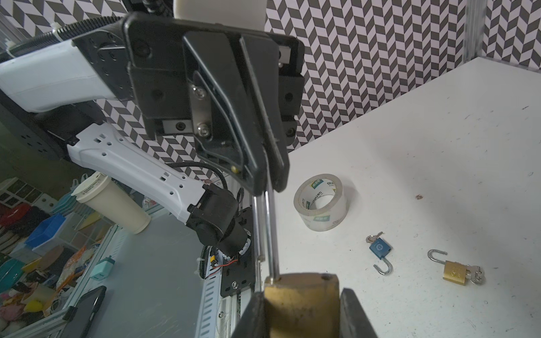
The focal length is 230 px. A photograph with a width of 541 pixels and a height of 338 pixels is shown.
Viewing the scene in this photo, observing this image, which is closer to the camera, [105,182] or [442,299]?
[442,299]

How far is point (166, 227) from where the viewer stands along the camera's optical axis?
0.691m

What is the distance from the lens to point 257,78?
0.114 meters

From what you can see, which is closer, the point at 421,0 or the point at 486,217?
the point at 486,217

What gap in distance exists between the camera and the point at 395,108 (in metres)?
0.581

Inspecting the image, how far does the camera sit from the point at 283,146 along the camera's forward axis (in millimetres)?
107

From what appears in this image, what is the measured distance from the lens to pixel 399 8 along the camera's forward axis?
55.8 cm

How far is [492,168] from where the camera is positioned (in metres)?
0.342

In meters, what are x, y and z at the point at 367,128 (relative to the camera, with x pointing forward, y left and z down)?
(0.580, -0.265, -0.101)

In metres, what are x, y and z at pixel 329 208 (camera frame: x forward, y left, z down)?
(0.399, -0.111, 0.069)

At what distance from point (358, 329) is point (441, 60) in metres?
0.825

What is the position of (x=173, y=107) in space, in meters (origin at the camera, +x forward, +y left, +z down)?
(0.140, 0.056, -0.033)

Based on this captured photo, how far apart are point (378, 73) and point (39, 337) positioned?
108.4 cm

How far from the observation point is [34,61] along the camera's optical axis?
26.0 centimetres

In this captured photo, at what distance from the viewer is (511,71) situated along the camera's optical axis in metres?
0.475

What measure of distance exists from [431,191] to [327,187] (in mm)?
190

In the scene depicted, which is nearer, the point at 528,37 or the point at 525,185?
the point at 525,185

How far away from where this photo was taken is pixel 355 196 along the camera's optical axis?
17.41 inches

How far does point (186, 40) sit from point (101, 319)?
2.211 feet

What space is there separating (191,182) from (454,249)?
1.408ft

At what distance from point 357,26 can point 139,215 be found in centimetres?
80.4

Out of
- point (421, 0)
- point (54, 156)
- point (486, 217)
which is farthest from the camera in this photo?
point (421, 0)

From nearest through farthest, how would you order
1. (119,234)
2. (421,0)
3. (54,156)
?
1. (54,156)
2. (421,0)
3. (119,234)
